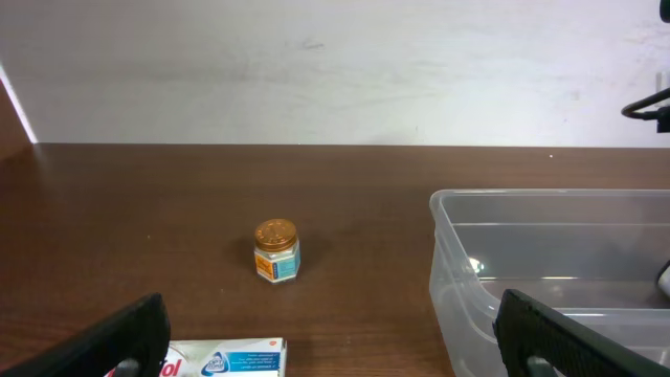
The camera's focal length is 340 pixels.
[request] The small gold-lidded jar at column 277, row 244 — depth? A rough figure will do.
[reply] 32 centimetres
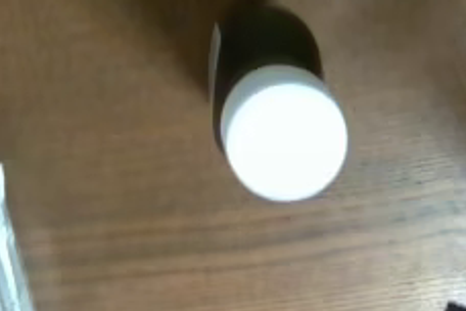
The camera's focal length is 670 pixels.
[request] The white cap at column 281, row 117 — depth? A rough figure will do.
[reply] 16 centimetres
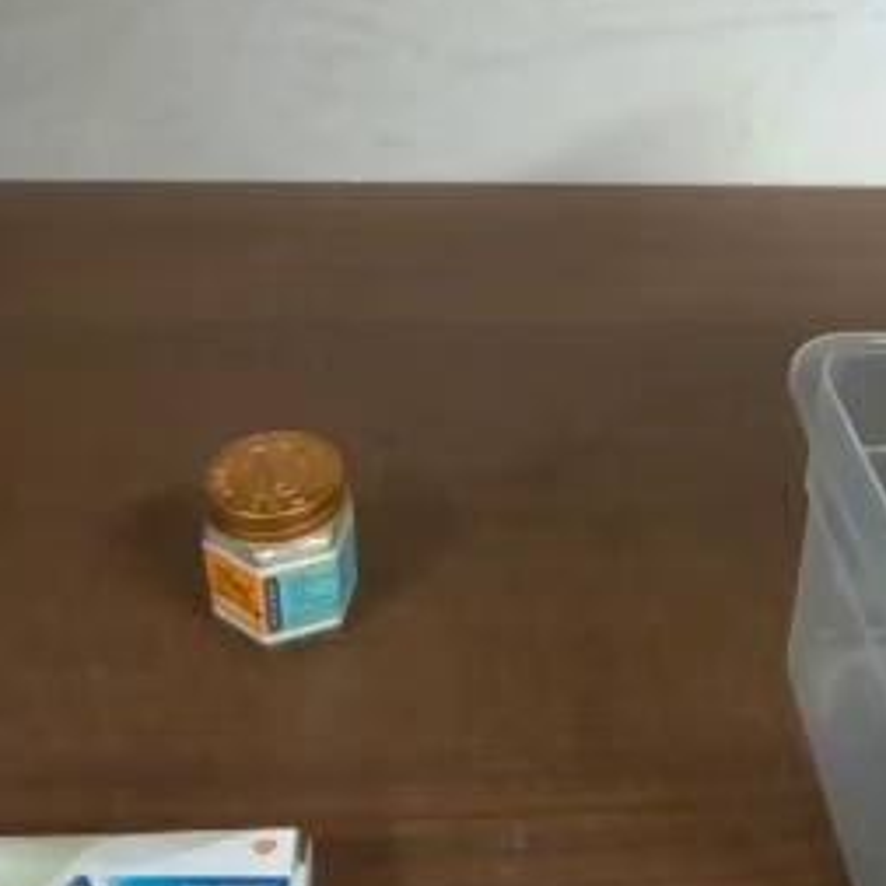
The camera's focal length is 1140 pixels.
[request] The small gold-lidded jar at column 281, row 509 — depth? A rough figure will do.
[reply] 32 centimetres
